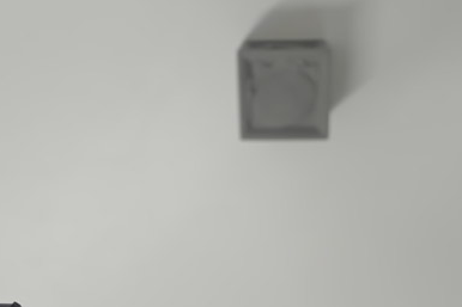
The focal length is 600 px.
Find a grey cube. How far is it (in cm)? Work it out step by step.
Position in the image: (284, 72)
Opposite edges: (239, 89), (329, 89)
Size in pixels = 329 - 239 = 90 px
Physical size ≈ 5.3 cm
Depth = focal length · physical size / size in pixels = 600 · 5.3 / 90 = 35.3 cm
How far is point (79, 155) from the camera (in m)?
0.421
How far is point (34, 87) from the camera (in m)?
0.409
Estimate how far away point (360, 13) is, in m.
0.392
